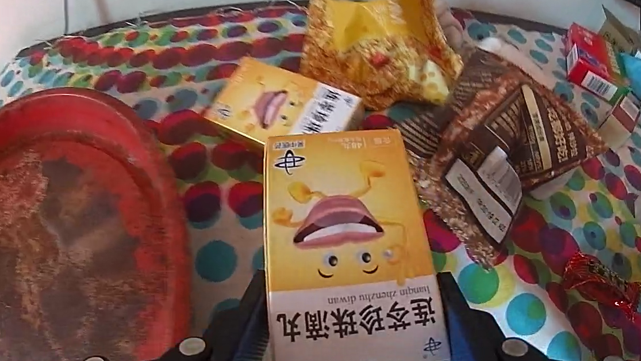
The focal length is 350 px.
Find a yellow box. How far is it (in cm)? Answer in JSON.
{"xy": [353, 298], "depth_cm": 9.8}
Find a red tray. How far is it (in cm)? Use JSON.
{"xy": [66, 236], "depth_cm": 17.7}
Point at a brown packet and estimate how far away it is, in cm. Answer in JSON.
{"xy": [507, 135], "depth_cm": 16.8}
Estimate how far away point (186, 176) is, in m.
0.213
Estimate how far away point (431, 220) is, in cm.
21.2
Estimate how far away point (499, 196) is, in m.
0.169
